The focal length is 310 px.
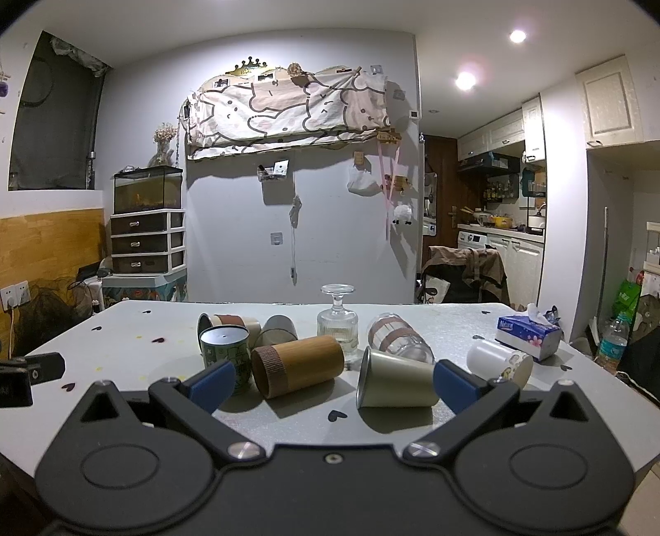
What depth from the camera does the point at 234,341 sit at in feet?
1.28

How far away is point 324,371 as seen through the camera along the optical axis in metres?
0.42

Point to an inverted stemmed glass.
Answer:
(338, 320)

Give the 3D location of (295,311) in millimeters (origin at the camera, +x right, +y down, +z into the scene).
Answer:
(-104, 62, 764)

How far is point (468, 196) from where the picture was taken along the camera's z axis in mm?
3333

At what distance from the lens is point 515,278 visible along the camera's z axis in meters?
2.14

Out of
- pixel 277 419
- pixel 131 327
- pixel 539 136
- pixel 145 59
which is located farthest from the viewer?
pixel 539 136

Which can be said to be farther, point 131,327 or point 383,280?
point 383,280

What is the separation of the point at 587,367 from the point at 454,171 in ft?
11.04

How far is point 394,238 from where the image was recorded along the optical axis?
1.38 metres

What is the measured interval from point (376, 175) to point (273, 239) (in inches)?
21.71

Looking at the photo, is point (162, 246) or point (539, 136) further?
point (539, 136)

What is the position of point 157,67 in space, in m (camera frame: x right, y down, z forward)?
(-0.971, -1.185, 1.130)

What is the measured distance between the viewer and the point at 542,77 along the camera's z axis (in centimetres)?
126.4

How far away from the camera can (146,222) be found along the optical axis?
1121 mm

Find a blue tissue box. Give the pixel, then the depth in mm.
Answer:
(530, 336), 476 mm

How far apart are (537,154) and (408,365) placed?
2199 mm

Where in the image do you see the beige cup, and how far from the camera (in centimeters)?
(396, 379), 35.0 centimeters

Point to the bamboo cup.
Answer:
(297, 365)

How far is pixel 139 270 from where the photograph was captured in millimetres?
1156

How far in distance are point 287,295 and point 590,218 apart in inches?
69.27
